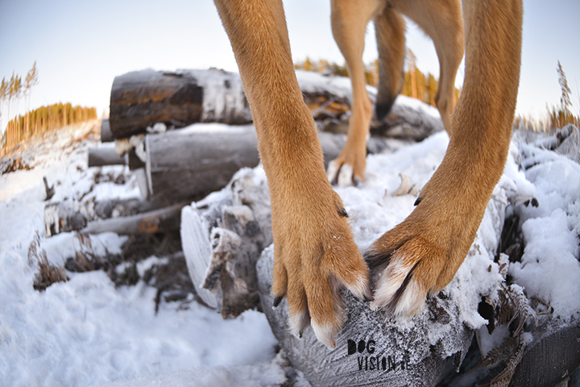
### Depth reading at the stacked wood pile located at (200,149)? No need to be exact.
1.6 metres

